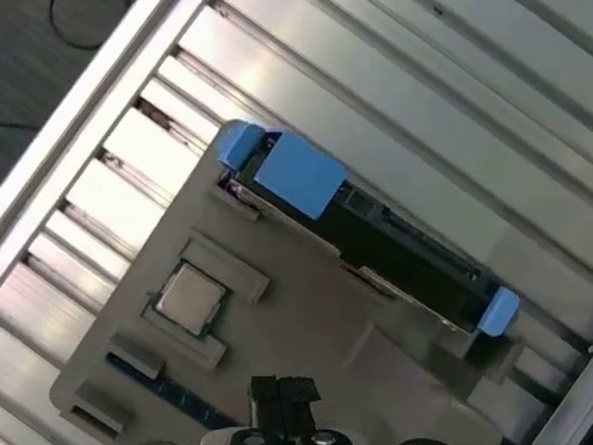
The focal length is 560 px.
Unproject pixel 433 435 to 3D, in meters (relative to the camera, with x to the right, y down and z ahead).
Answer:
(0.050, 0.077, 0.212)

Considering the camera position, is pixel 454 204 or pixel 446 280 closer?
pixel 446 280

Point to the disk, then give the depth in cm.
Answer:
(400, 253), 19.9 cm

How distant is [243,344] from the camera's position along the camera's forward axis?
1.118ft

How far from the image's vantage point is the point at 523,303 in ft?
1.210

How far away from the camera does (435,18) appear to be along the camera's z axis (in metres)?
0.360

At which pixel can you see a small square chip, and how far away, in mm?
(191,296), 329 mm

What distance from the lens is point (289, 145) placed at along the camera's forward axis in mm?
190

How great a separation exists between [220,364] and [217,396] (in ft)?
0.064

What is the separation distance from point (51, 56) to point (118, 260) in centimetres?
97.2

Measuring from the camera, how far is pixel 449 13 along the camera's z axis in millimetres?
361

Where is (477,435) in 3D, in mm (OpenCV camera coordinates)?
(65, 77, 213)

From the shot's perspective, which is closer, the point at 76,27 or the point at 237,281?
the point at 237,281

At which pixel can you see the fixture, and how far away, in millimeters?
(289,324), 343 millimeters

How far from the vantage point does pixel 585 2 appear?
368mm

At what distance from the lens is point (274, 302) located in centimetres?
34.2

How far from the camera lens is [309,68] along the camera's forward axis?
0.353 m

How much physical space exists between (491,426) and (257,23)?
259 millimetres

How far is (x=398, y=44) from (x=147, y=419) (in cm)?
28.1

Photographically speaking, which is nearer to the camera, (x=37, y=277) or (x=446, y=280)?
(x=446, y=280)
